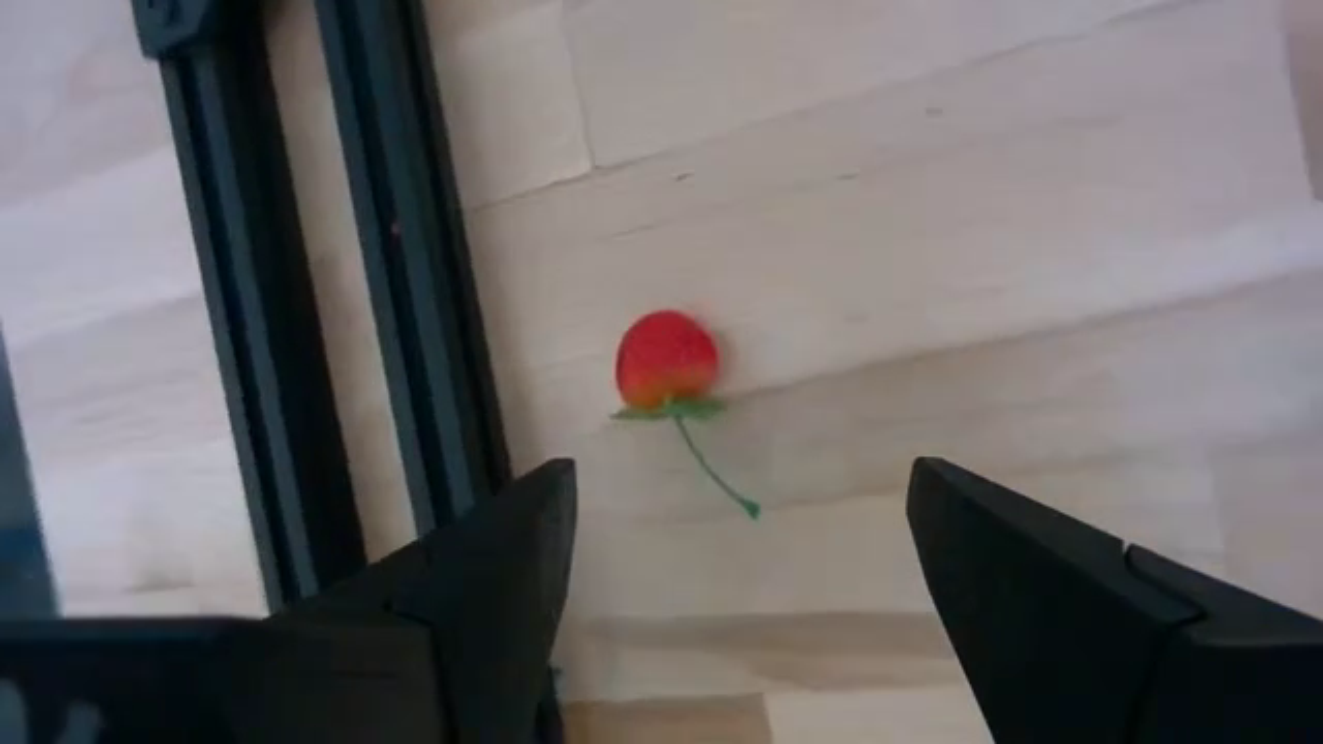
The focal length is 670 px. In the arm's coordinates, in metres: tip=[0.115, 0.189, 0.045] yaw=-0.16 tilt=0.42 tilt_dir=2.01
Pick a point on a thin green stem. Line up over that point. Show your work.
Thin green stem: pixel (751, 507)
Where the gripper would land: (767, 451)
Gap right in the image ≈ -0.004 m
Gap up in the image ≈ -0.014 m
Image right, in the arm's axes = (cos(yaw), sin(yaw)) = (cos(-0.16), sin(-0.16)) = (0.987, -0.159)
Image up, in the arm's axes = (-sin(yaw), cos(yaw)) = (0.159, 0.987)
Move = gap right × image right + gap up × image up = -0.004 × (0.987, -0.159) + (-0.014) × (0.159, 0.987) = (-0.006, -0.013) m
Goal = tip + move = (0.115, 0.189) + (-0.006, -0.013) = (0.109, 0.176) m
Distance to move = √((-0.006)² + (-0.013)²) = 0.014 m
Lined up to begin with (within 0.02 m)? 0.014 < 0.02, so yes
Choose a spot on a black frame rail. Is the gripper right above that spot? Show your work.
Black frame rail: pixel (199, 34)
Where the gripper would land: (767, 451)
Gap right in the image ≈ -0.153 m
Gap up in the image ≈ 0.114 m
Image right, in the arm's axes = (cos(yaw), sin(yaw)) = (cos(-0.16), sin(-0.16)) = (0.987, -0.159)
Image up, in the arm's axes = (-sin(yaw), cos(yaw)) = (0.159, 0.987)
Move = gap right × image right + gap up × image up = -0.153 × (0.987, -0.159) + 0.114 × (0.159, 0.987) = (-0.133, 0.137) m
Goal = tip + move = (0.115, 0.189) + (-0.133, 0.137) = (-0.018, 0.326) m
Distance to move = √((-0.133)² + 0.137²) = 0.191 m
Lined up (within 0.02 m)? 0.191 ≥ 0.02, so no
